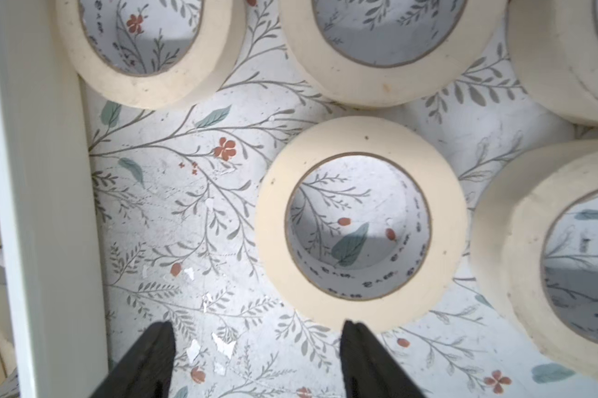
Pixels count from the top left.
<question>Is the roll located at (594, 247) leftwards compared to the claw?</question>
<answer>No.</answer>
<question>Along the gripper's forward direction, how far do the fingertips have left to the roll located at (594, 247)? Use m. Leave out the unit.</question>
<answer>0.088</answer>
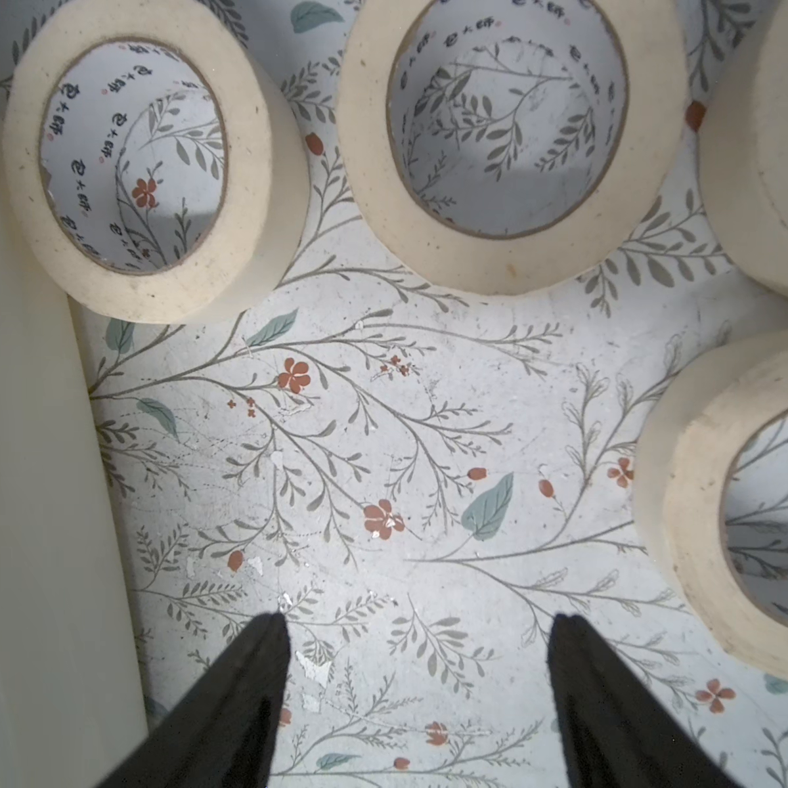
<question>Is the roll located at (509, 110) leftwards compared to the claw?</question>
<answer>No.</answer>
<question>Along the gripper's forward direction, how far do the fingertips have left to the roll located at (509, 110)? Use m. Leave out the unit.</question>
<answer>0.150</answer>
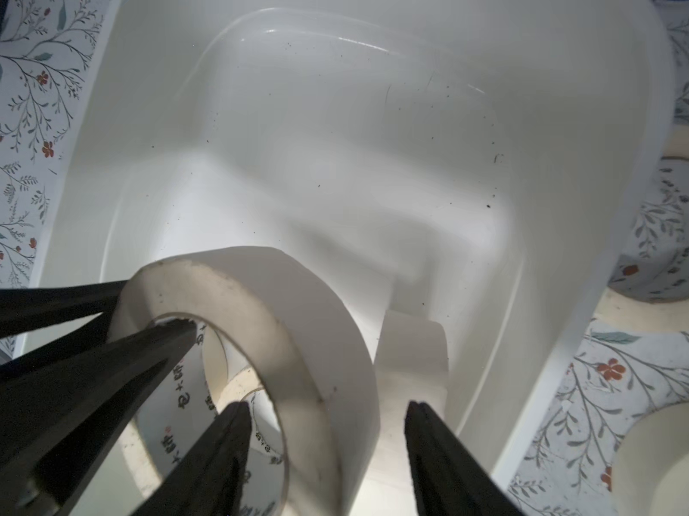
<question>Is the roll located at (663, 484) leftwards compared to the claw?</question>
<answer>No.</answer>
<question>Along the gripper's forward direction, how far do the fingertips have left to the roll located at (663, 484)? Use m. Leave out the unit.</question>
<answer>0.047</answer>
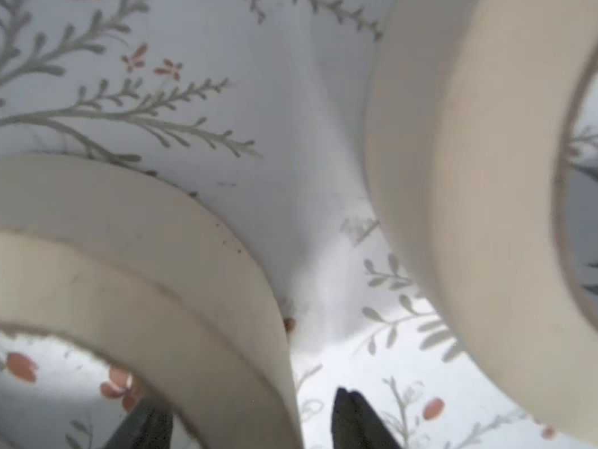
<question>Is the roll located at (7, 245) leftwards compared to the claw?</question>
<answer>Yes.</answer>
